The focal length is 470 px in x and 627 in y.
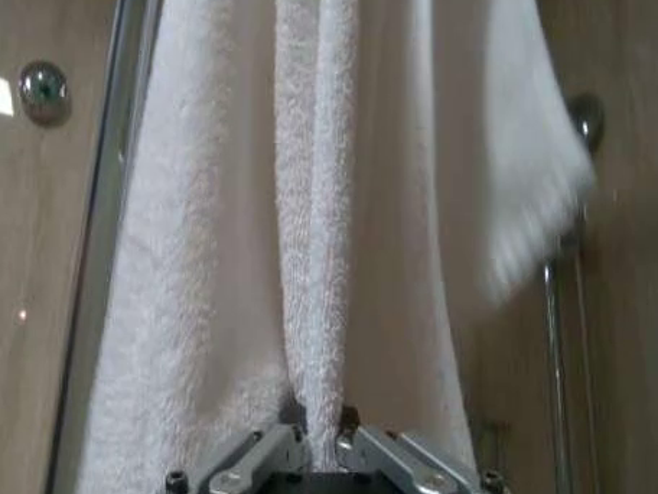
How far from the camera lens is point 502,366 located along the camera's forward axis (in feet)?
3.40

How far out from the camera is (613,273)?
33.49 inches

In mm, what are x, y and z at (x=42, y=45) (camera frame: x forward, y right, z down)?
(905, -570, -301)

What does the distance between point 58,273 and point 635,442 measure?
1.01 m

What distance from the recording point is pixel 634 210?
0.84 metres

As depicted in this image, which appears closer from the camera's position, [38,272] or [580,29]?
[38,272]

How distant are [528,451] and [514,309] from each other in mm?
216

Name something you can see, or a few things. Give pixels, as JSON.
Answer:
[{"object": "towel", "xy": [318, 202]}]

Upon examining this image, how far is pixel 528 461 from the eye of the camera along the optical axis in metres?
0.94

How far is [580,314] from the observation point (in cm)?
86.4

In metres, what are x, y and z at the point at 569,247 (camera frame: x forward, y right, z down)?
(0.887, 0.431, 0.001)

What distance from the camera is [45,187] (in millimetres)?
861

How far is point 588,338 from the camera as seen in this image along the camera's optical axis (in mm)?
875

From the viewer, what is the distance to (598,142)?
0.92 m

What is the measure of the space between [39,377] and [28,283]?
0.13 metres

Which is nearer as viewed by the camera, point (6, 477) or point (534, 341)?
point (6, 477)

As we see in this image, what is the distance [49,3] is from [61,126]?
0.20m
